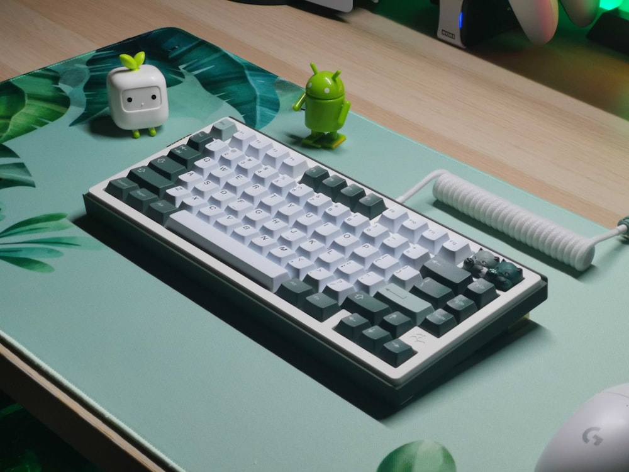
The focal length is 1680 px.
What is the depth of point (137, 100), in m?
1.425
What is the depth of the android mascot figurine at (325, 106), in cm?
141.3
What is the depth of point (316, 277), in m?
1.260
